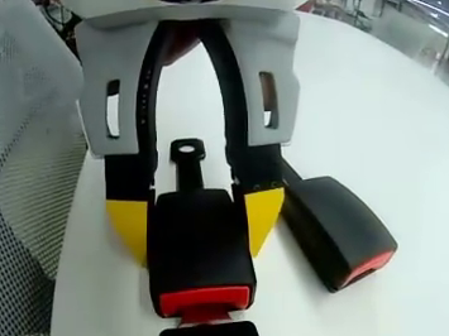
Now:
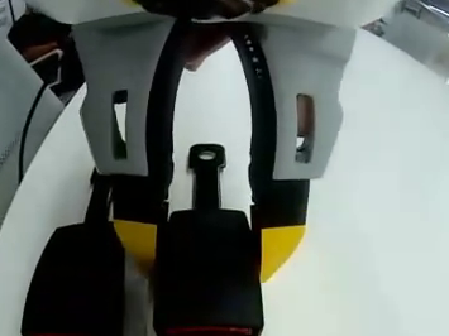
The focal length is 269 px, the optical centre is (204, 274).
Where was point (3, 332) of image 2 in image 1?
[97, 309]
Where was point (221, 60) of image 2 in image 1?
hidden
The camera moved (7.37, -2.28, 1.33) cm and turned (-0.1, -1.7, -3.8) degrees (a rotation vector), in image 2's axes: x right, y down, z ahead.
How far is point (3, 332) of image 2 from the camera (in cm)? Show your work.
Match in image 1: (97, 309)
Lens distortion: too large to triangulate
Estimated depth: about 13.9 cm
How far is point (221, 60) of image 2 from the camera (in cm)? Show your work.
Match in image 1: hidden, so can't triangulate
Estimated depth: about 31.7 cm
